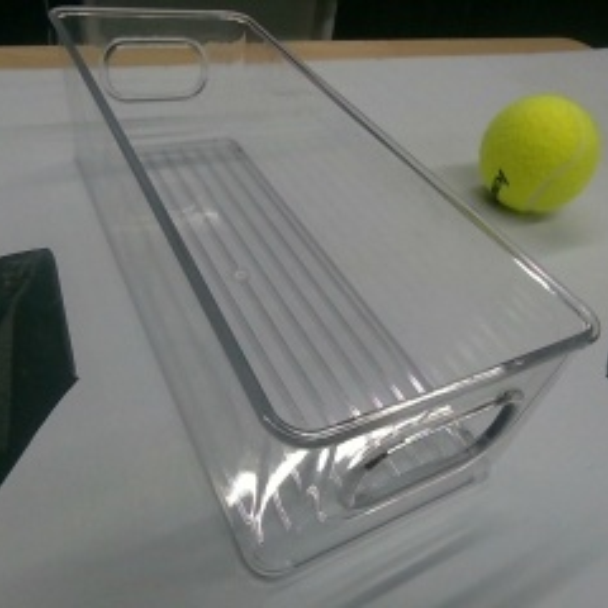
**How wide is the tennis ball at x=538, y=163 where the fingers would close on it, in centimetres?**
6.4 cm

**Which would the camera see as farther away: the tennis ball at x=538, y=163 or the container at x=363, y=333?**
the tennis ball

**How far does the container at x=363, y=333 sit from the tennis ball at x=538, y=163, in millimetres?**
148 mm

